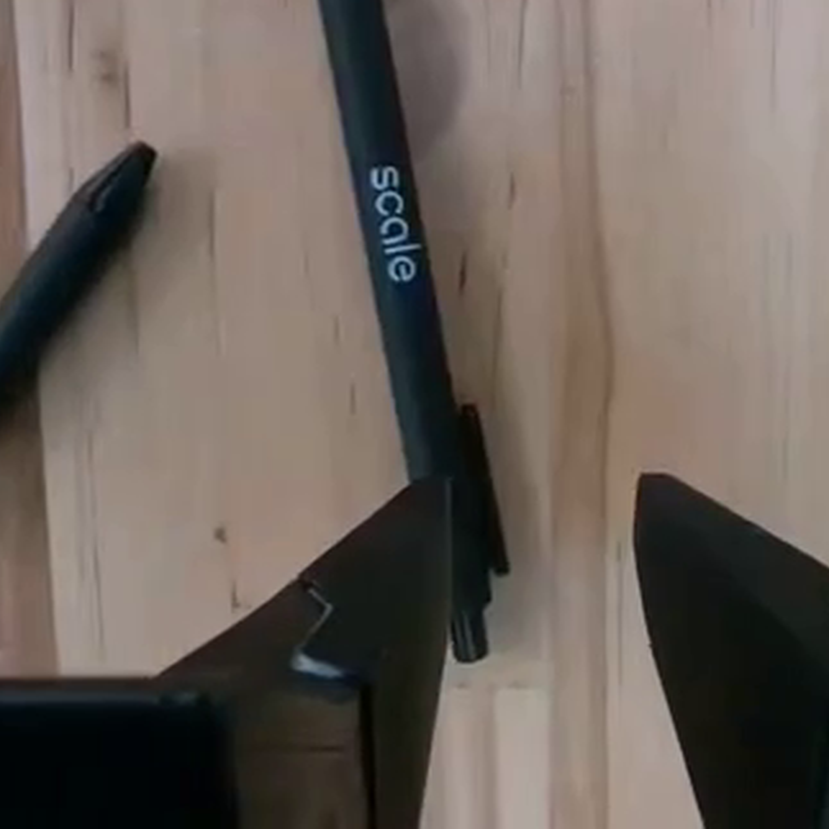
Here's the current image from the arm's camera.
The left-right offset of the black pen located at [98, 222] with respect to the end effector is 7.2 centimeters to the left.
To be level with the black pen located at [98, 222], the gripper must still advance 3.7 centimeters.
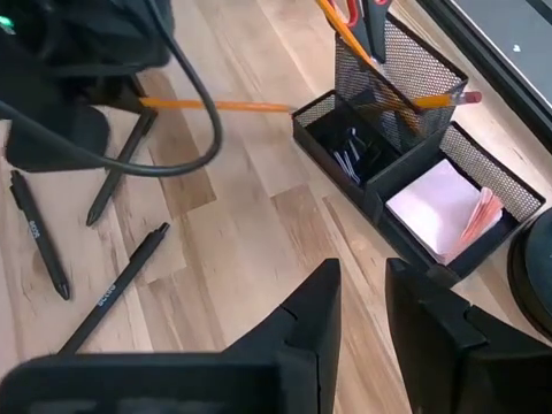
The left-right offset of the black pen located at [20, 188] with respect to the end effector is 29.4 centimeters to the left.
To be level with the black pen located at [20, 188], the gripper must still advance 22.4 centimeters.
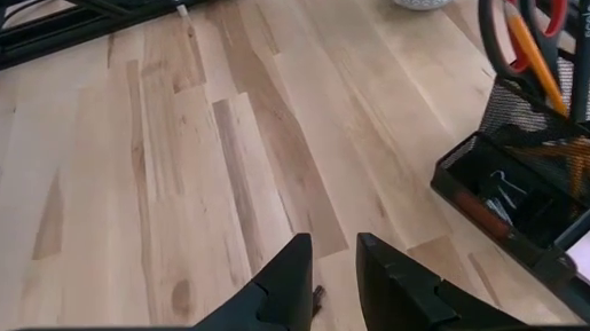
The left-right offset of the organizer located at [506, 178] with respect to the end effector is 16.0 centimeters to the right.
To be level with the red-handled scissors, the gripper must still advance 17.7 centimeters.
